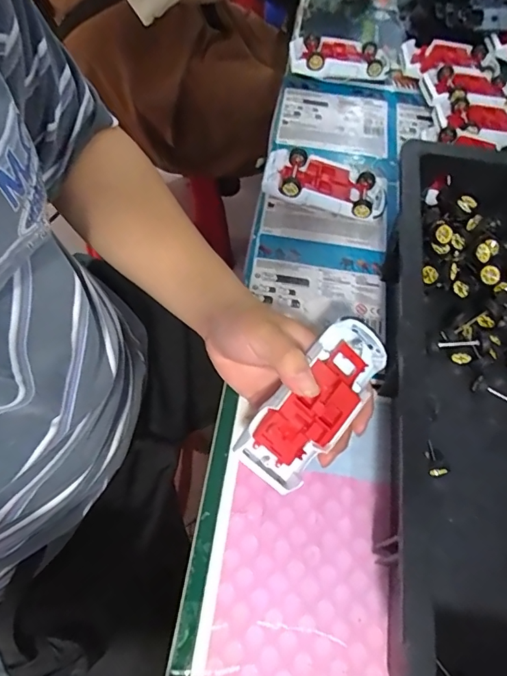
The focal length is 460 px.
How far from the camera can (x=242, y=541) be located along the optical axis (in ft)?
1.130

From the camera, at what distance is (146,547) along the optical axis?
458 mm

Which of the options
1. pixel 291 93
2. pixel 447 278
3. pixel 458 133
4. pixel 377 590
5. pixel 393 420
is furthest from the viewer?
pixel 291 93

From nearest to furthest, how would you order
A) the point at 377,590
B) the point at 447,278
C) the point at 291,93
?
the point at 377,590 → the point at 447,278 → the point at 291,93

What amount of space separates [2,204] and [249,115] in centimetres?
72.8

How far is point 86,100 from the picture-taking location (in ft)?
1.287

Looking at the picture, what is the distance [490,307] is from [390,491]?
0.186 meters

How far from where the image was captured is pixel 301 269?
18.29 inches

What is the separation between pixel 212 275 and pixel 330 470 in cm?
18.8

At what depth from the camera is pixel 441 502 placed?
13.98 inches

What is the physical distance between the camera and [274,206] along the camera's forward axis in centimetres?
50.3

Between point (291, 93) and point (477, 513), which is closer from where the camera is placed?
point (477, 513)

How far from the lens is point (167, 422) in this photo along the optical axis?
0.517 metres

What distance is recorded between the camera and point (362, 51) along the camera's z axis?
1.975 ft

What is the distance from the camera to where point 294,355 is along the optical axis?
31.1 centimetres

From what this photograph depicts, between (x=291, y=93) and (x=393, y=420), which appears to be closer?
(x=393, y=420)

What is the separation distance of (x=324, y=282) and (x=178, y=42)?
0.565 meters

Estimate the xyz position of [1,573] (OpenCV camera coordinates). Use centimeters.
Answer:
(-21.6, 20.2, 39.7)

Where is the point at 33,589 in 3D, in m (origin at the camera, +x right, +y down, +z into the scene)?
(-0.192, 0.219, 0.404)

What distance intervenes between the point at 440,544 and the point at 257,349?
200 millimetres

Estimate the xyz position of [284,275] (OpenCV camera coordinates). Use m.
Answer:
(0.031, -0.062, 0.461)

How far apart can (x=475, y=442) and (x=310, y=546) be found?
161mm

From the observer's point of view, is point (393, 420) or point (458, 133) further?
point (458, 133)
